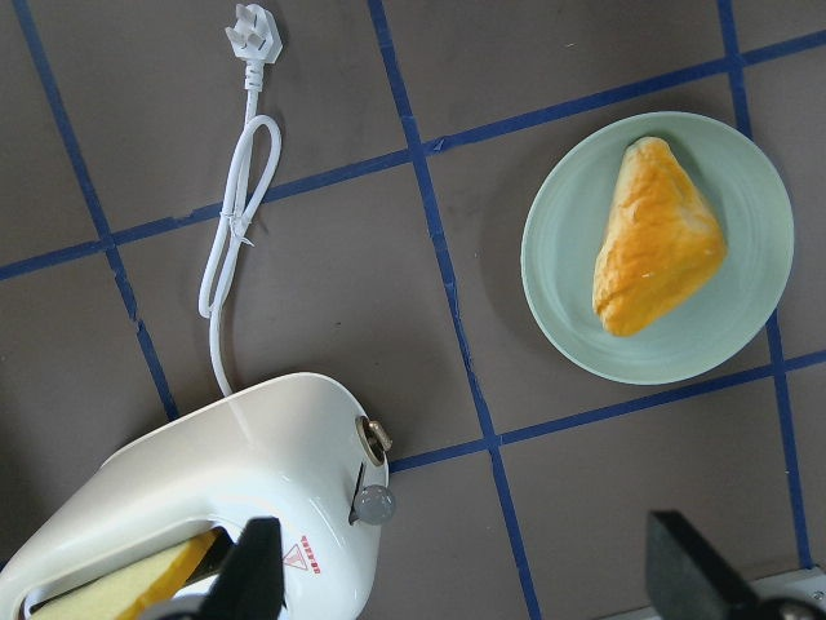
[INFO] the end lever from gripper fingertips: 20.1 cm
